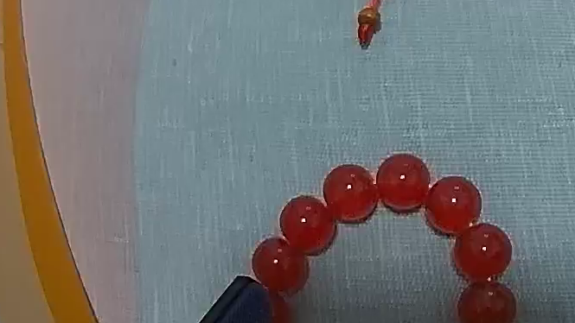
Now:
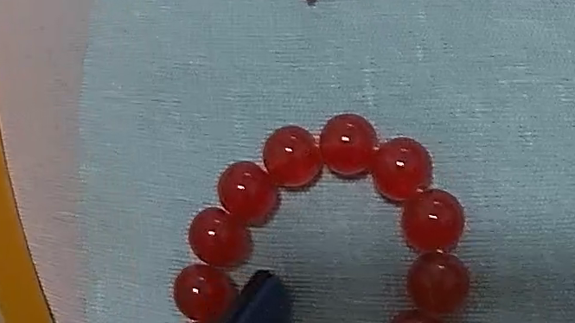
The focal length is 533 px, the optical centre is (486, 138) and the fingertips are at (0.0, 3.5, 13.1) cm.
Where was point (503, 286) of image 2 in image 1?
[544, 310]
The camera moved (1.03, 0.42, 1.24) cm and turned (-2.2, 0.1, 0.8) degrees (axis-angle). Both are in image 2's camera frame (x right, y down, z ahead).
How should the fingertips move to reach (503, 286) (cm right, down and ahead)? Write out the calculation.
In image 1: (544, 310)
Lens distortion: small
With the camera's turn undone = (544, 310) rotated by (2.2, -0.1, -0.8) degrees = (545, 287)
Disparity in x = 545 − 503 = 42 px
Pixels from centre = 545 − 486 = 59 px
Depth = (focal length × move right − pixels from centre × move ahead) ÷ disparity = (533 × 1.03 − 59 × 1.24) ÷ 42 = (548.99 − 73.16) ÷ 42 = 475.83 ÷ 42 = 11.3 cm
Right of the camera = (x − centre x) × depth ÷ focal length = (503 − 486) × 11.3 ÷ 533 = 0.4 cm
Down from the camera = (y − centre y) × depth ÷ focal length = (286 − 138) × 11.3 ÷ 533 = 3.1 cm
From the fingertips = (right, down, depth) − fingertips = (0.4, 3.1, 11.3) − (0.0, 3.5, 13.1) = (0.4, -0.4, -1.8) cm
Between the fingers? yes
